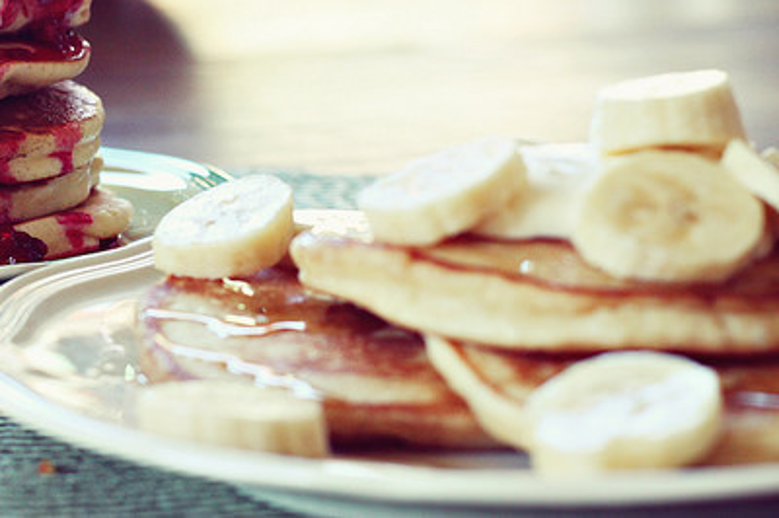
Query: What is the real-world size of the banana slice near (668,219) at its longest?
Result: About 3.0 centimetres
